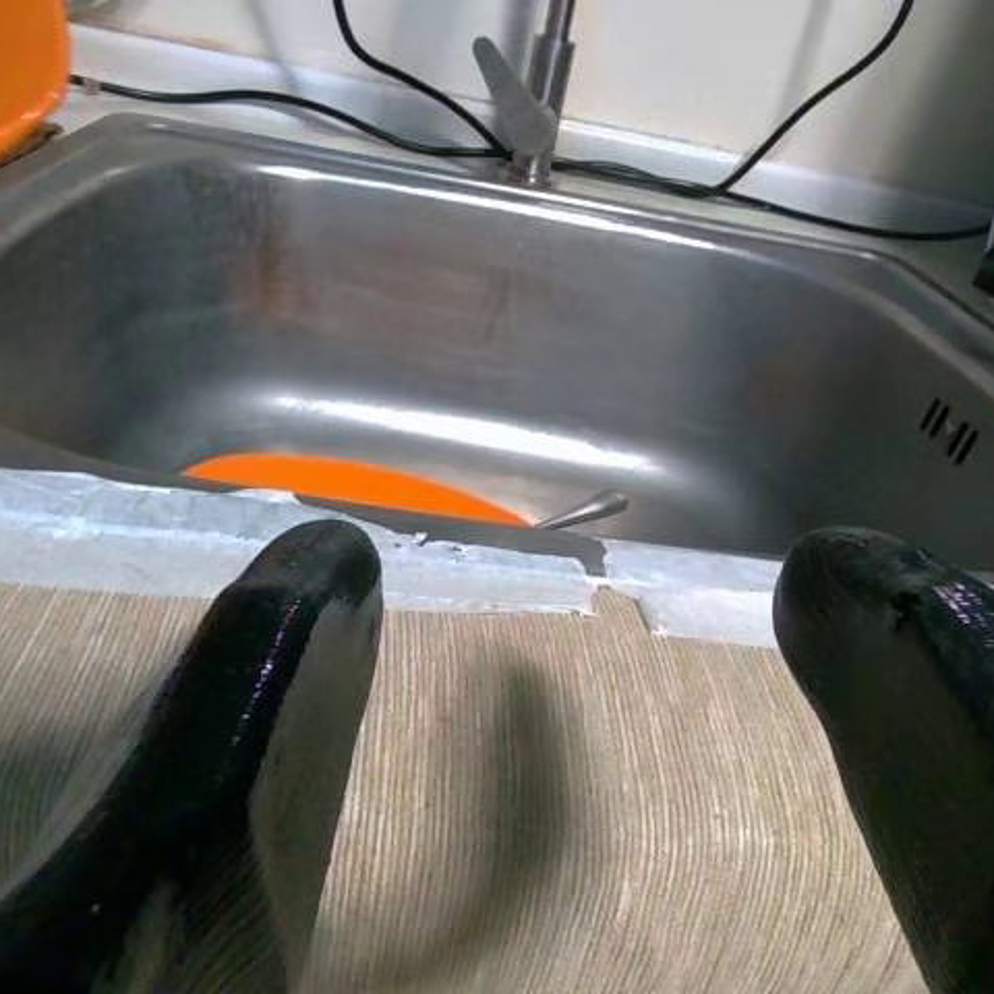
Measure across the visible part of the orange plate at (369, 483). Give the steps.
Actual span ≈ 16.6 cm
Opposite edges: (205, 460), (490, 501)
Apparent span = sqrt((490 - 205)^2 + (501 - 460)^2) = 288 px
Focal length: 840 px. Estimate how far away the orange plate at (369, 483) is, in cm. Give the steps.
Distance from the camera = focal length * actual span / apparent span = 840 * 16.6 / 288 = 48.4 cm
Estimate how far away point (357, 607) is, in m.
0.09
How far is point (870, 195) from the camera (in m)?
0.65
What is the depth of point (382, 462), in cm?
56.0
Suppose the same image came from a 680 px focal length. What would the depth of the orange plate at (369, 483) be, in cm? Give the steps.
Distance from the camera = focal length * actual span / apparent span = 680 * 16.6 / 288 = 39.2 cm
